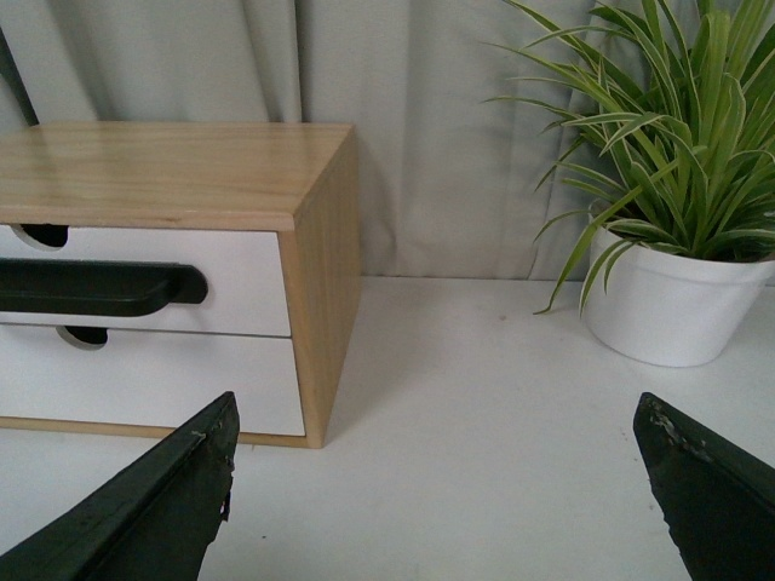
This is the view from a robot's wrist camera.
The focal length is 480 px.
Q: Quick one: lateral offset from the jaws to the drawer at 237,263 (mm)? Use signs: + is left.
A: 103
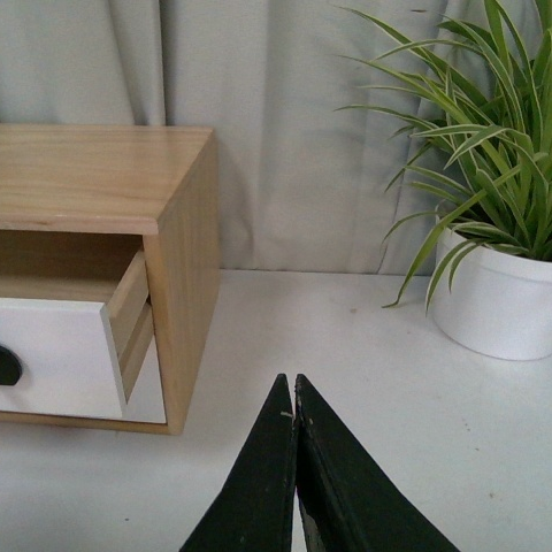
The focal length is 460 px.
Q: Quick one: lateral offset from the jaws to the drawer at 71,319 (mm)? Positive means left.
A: 94
